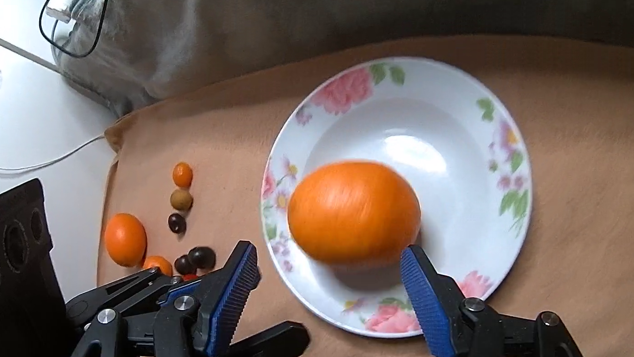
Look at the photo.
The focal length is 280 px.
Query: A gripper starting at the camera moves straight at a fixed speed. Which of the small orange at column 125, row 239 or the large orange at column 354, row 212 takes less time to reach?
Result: The large orange.
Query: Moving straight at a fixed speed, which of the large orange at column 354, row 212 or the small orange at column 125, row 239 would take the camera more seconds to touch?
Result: The small orange.
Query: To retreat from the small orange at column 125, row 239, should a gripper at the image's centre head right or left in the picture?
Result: Right.
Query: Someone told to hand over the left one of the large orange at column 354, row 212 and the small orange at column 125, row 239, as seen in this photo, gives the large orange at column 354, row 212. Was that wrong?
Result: Yes.
